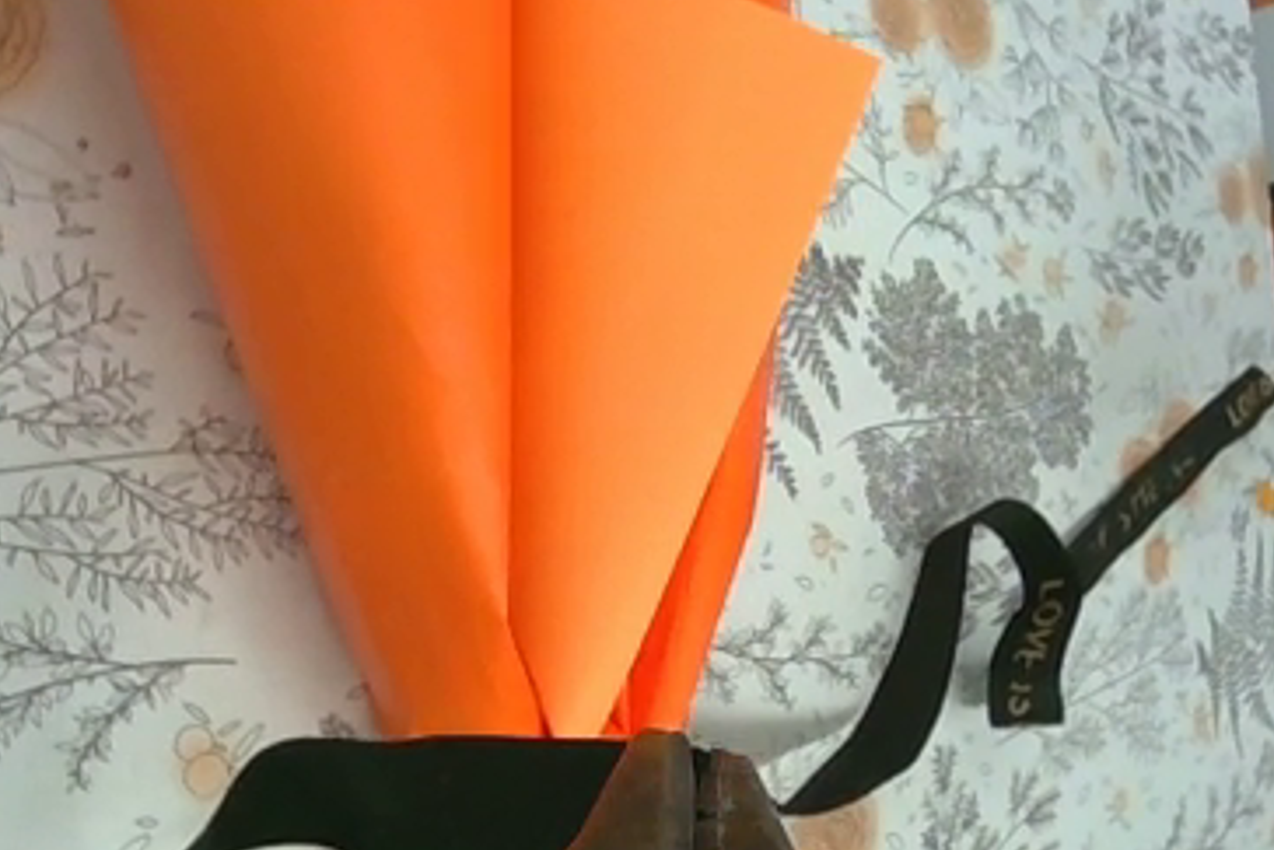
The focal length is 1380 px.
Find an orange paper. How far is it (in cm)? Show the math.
Position in the image: (505, 166)
Edge pixels: (217, 280), (861, 90)
Span in pixels = √((861 − 217)² + (280 − 90)²) = 671 px
Real span ≈ 13.0 cm
Distance = focal length × real span / span in pixels = 1380 × 13.0 / 671 = 26.7 cm
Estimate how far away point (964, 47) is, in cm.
50.6
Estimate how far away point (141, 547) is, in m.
0.292
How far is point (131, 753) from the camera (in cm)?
28.9
